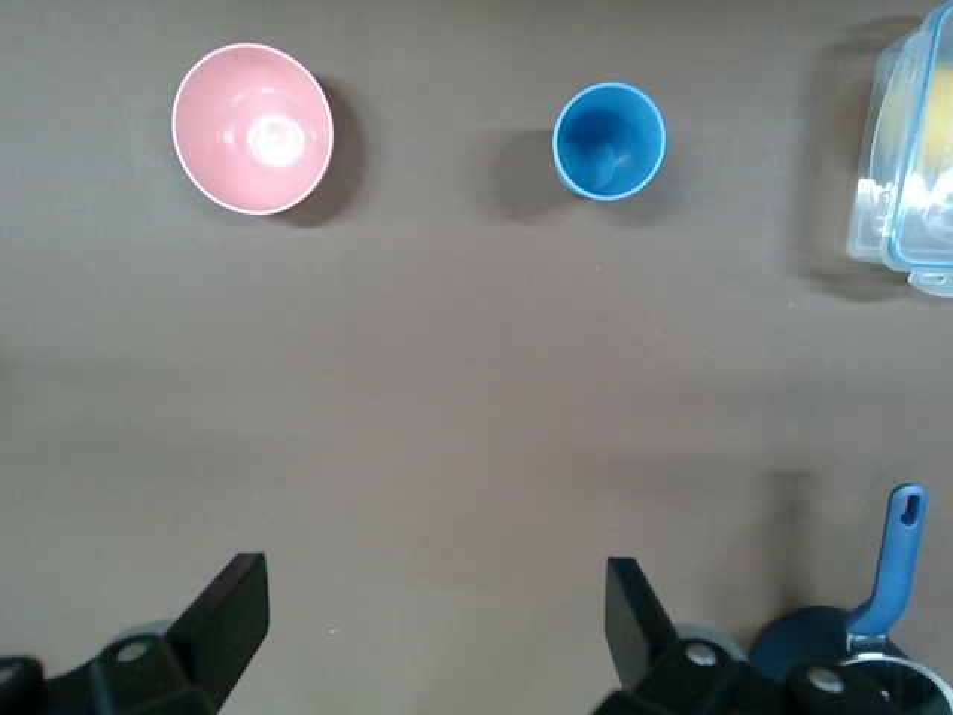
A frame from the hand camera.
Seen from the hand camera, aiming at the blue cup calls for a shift up.
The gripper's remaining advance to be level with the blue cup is 35.0 cm.
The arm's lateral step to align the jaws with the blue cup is 12.5 cm to the right.
